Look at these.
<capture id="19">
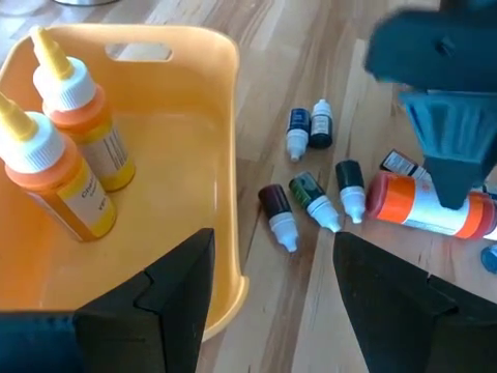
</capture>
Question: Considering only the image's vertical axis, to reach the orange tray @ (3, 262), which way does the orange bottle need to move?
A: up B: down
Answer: B: down

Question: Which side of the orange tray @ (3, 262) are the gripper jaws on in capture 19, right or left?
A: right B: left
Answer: A: right

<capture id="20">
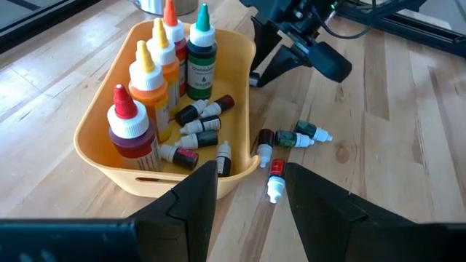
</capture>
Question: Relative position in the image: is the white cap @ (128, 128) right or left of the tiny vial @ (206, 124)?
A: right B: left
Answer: B: left

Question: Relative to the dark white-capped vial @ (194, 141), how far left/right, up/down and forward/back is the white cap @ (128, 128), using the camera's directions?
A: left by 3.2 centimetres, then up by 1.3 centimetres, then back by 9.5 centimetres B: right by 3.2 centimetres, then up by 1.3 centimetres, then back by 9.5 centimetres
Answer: A: left by 3.2 centimetres, then up by 1.3 centimetres, then back by 9.5 centimetres

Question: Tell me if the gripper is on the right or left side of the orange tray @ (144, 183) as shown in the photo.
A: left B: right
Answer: B: right

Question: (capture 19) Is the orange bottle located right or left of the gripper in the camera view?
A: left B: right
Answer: A: left

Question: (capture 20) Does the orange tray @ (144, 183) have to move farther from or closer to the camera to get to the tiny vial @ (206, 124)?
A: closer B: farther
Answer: B: farther

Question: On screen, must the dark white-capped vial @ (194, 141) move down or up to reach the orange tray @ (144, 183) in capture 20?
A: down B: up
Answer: A: down

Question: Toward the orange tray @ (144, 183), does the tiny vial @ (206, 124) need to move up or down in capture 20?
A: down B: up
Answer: A: down

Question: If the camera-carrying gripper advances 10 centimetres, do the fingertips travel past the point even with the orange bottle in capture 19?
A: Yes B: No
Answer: A: Yes

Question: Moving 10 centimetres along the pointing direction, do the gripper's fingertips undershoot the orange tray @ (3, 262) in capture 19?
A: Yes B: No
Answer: B: No

